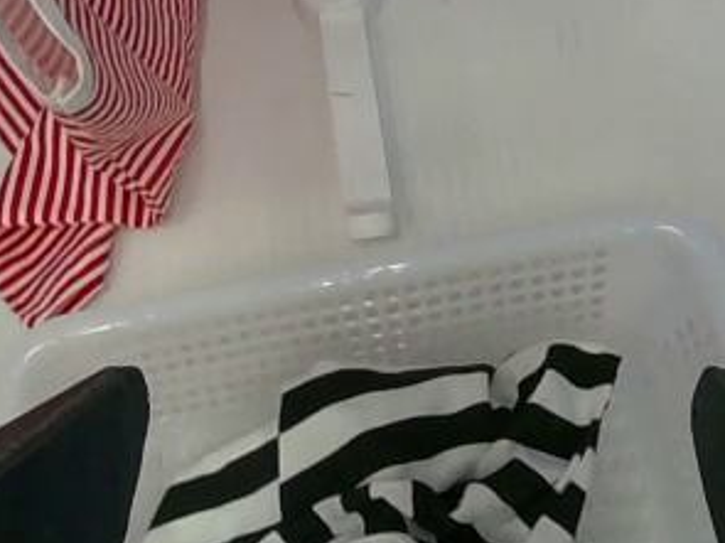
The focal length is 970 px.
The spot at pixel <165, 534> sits 0.484 m from the camera.
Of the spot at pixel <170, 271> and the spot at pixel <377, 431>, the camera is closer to the spot at pixel <377, 431>.
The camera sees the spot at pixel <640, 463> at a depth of 0.504 m.
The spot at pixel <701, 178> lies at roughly 0.567 m from the camera.
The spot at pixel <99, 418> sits 0.133 m from the camera.
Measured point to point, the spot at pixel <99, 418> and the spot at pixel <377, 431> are 0.301 m apart.
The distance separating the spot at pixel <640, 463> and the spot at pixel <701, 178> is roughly 0.180 m.
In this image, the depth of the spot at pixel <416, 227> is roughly 0.569 m.
